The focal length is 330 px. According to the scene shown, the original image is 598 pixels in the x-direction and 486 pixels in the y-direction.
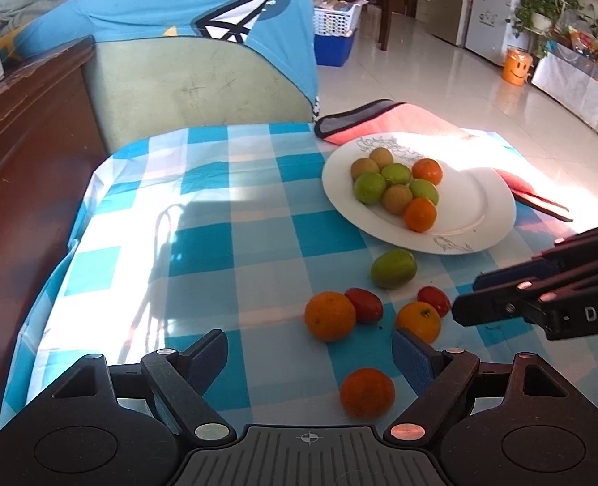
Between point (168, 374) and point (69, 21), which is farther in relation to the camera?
point (69, 21)

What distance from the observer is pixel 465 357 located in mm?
91

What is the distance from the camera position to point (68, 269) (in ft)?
0.895

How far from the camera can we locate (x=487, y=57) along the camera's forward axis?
2.154 metres

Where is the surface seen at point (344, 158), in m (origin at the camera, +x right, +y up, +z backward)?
(0.050, 0.093, -0.358)

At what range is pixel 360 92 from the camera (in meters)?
1.397

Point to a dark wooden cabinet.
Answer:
[6, 160]

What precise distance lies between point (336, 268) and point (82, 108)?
36.7 centimetres

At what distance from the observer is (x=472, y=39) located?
225.6cm

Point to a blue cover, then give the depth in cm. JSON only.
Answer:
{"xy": [185, 30], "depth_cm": 33.9}

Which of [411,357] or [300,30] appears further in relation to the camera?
[300,30]

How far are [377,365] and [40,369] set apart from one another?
0.855 feet

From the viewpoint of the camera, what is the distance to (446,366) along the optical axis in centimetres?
8.8

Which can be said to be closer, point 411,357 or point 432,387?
point 432,387

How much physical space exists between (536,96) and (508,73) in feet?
0.881

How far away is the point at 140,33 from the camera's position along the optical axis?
0.329 metres

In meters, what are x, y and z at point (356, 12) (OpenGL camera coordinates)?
(0.295, 1.241, -1.468)

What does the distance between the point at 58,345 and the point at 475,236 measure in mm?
369

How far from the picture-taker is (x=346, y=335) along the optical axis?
21.2 cm

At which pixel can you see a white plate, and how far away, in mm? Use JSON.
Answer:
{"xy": [480, 196], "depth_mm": 317}

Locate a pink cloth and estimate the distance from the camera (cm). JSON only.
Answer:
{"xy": [418, 122], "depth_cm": 40.6}
